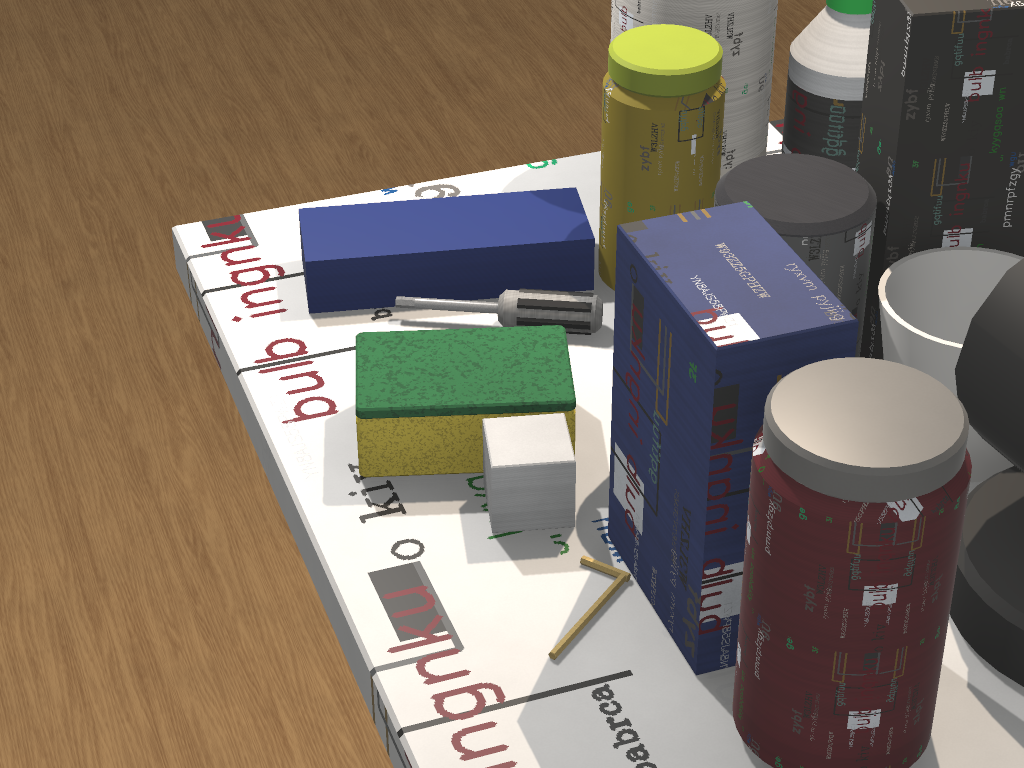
Estimate the distance between the camera and the jar at (658, 129). I need it in cm. A rough figure will do. Answer in JSON.
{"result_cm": 99}

Camera distance of the block at (445, 248) in cm? A rough figure will do. Answer in JSON.
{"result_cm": 104}

I need to know which is nearer the camera, the point at (273, 172) or the screwdriver at (527, 308). Answer in JSON.
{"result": "screwdriver at (527, 308)"}

The point at (832, 657) is less than 40 cm from camera, true? Answer in JSON.
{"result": false}

